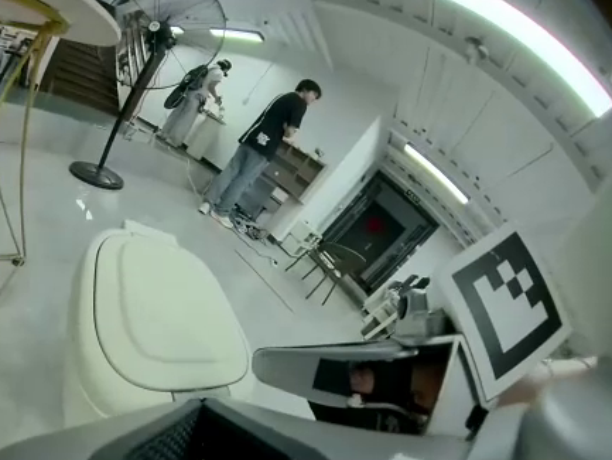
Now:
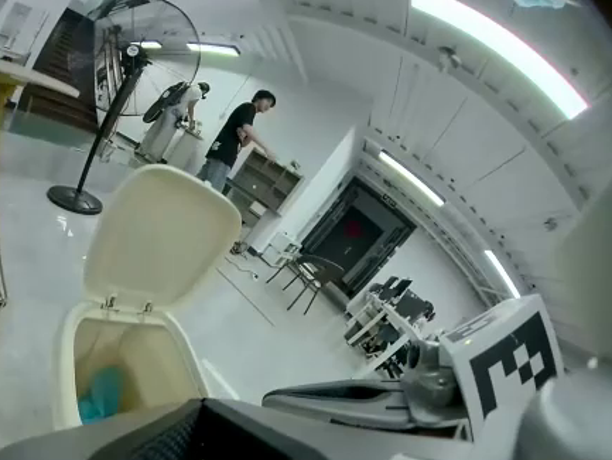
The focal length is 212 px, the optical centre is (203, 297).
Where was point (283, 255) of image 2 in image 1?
[303, 245]
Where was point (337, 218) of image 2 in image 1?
[358, 212]
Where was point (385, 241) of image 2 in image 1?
[406, 239]
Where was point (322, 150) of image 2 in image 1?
[347, 140]
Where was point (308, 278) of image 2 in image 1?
[328, 266]
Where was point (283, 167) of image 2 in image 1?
[306, 154]
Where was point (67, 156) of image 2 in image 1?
[89, 133]
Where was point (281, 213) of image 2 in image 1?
[303, 201]
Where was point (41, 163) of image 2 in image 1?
[64, 139]
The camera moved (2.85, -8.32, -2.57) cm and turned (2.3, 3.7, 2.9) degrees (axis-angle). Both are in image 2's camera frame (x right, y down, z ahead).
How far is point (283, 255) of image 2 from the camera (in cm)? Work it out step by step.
In image 1: (303, 245)
Lens distortion: too large to triangulate
Depth: about 314.2 cm
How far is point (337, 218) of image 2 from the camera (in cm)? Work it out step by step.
In image 1: (358, 212)
Lens distortion: too large to triangulate
Depth: about 459.8 cm
